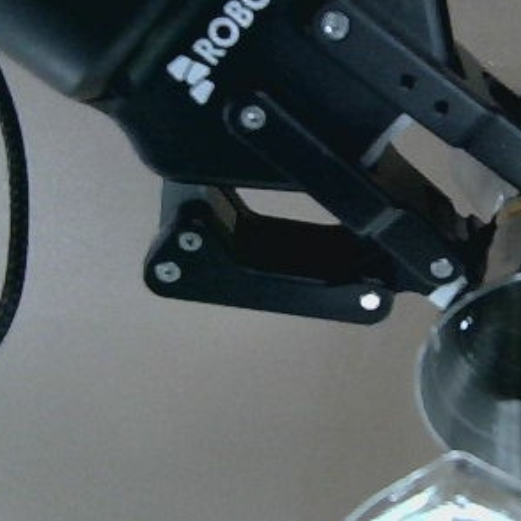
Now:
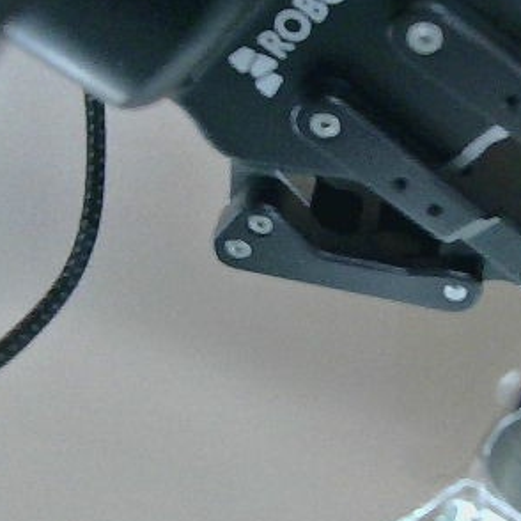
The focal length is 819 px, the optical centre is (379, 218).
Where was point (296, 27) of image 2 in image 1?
[227, 33]
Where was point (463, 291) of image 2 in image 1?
[377, 299]
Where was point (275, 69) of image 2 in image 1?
[208, 76]
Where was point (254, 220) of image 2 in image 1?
[184, 238]
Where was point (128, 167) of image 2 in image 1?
[18, 350]
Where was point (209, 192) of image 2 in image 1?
[105, 367]
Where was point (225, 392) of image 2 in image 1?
out of view
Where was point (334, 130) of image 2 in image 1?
[260, 122]
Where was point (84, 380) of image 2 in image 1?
out of view
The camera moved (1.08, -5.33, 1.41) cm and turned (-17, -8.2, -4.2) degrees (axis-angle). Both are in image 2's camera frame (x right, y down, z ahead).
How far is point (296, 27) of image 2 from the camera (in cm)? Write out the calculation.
Same point in image 1: (227, 33)
Lens distortion: small
Corrected for the turn = (227, 33) rotated by (17, 8.2, 4.2) degrees = (360, -252)
Parallax in y = -252 - 27 = -279 px
Pixels from centre = -252 - 218 = -470 px
Depth = (focal length × move down - pixels from centre × move ahead) / parallax = (819 × (-5.33) - (-470) × 1.41) / (-279) = (-4365.27 - (-662.7)) / (-279) = -3702.57 / (-279) = 13.3 cm
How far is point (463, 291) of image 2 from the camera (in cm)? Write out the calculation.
Same point in image 1: (377, 299)
Lens distortion: small
Corrected for the turn = (377, 299) rotated by (17, 8.2, 4.2) degrees = (500, 57)
Parallax in y = 57 - 291 = -234 px
Pixels from centre = 57 - 218 = -161 px
Depth = (focal length × move down - pixels from centre × move ahead) / parallax = (819 × (-5.33) - (-161) × 1.41) / (-234) = (-4365.27 - (-227.01)) / (-234) = -4138.26 / (-234) = 17.7 cm
